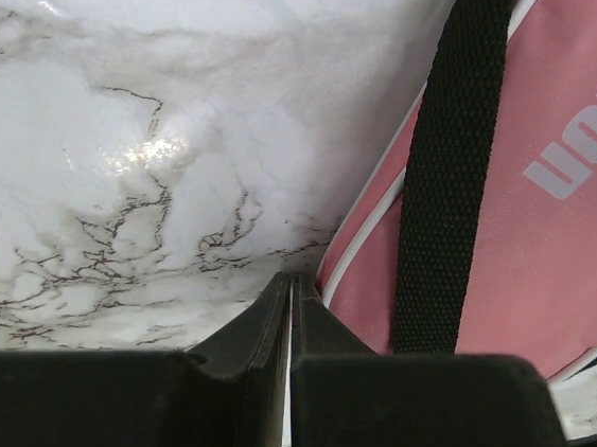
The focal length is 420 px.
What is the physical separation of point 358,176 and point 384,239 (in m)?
0.023

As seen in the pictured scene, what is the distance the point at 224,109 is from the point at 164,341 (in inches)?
3.83

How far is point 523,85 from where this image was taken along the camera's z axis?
0.102m

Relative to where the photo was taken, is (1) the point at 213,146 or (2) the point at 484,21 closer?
(2) the point at 484,21

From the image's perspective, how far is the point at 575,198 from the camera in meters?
0.116

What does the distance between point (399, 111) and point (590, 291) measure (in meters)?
0.084

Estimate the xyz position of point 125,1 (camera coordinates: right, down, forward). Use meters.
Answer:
(-0.041, -0.053, 0.099)

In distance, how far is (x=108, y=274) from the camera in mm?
143

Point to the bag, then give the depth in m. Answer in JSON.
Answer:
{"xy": [563, 234], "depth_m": 0.120}

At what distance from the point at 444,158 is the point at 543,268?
0.167 feet

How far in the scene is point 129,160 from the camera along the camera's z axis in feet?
0.397

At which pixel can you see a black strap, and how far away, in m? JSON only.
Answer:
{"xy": [445, 181], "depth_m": 0.109}

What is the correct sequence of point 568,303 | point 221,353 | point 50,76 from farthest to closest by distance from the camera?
point 568,303
point 50,76
point 221,353

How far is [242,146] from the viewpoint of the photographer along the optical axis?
122mm

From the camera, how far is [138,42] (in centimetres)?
10.4

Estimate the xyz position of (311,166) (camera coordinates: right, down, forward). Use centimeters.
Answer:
(0.4, -1.7, 12.8)

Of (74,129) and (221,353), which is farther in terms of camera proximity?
(74,129)

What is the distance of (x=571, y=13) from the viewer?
9.5 centimetres

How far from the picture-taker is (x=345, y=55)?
0.110 m
